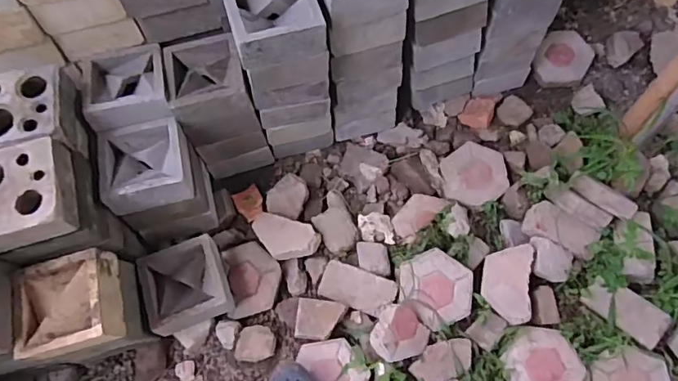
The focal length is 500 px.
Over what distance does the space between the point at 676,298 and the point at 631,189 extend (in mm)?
316

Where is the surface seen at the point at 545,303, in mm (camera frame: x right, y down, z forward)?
(573, 314, 1398)

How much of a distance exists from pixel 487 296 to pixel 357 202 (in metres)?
0.467

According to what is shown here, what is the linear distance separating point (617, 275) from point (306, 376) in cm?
91.5

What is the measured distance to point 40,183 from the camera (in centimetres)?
105.1

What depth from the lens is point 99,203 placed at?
120.5 centimetres

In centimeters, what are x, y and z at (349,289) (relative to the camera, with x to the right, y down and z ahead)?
(3.0, 27.9, 142.2)

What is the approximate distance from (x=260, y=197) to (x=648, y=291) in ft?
3.738

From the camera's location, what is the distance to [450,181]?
5.119ft

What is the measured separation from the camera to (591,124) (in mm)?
1600

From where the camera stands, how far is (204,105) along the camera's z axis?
1.271 metres

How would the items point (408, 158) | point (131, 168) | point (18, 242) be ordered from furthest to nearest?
point (408, 158) → point (131, 168) → point (18, 242)

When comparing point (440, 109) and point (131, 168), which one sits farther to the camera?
point (440, 109)

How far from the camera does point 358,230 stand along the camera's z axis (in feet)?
4.949

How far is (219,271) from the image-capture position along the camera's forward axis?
1.333 meters

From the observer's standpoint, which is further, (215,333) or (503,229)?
(503,229)

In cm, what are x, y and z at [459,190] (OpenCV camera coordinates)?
(37.4, -0.2, 155.2)

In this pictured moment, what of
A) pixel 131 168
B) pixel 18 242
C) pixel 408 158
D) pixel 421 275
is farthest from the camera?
pixel 408 158

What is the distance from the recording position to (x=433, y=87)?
60.57 inches

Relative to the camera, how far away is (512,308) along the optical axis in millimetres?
1399

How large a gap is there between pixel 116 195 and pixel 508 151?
3.818 feet

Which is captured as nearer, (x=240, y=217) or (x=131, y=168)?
(x=131, y=168)

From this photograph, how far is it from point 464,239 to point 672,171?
73.6 centimetres
